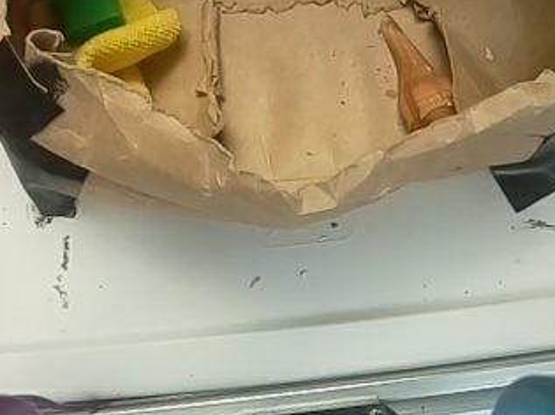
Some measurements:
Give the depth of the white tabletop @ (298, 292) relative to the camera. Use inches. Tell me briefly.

The camera is separated from the white tabletop @ (298, 292) by 11.4 inches.

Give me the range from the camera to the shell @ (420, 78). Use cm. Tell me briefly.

The shell @ (420, 78) is at a depth of 28.2 centimeters.

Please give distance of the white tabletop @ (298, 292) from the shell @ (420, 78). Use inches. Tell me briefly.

The vector from the white tabletop @ (298, 292) to the shell @ (420, 78) has a length of 4.7 inches.

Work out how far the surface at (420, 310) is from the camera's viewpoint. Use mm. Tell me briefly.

From the viewpoint of this photo, the surface at (420, 310) is 289 millimeters away.

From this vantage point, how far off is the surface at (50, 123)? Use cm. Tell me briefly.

The surface at (50, 123) has a depth from the camera of 17.9 centimeters.

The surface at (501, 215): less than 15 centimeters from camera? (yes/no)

No

